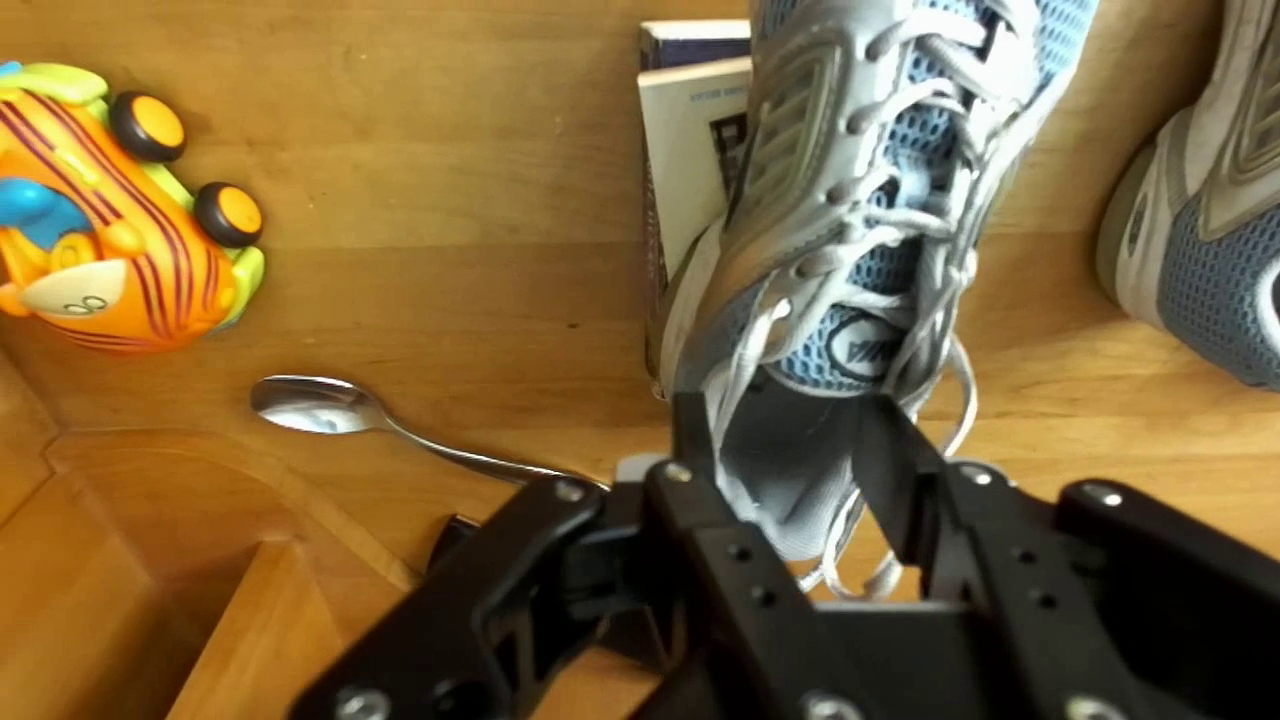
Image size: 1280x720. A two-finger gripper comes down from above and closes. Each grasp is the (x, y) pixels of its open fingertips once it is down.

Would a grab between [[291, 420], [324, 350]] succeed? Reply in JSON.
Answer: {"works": true}

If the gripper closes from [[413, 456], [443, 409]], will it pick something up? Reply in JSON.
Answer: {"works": true}

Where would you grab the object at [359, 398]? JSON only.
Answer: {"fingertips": [[337, 443], [367, 358]]}

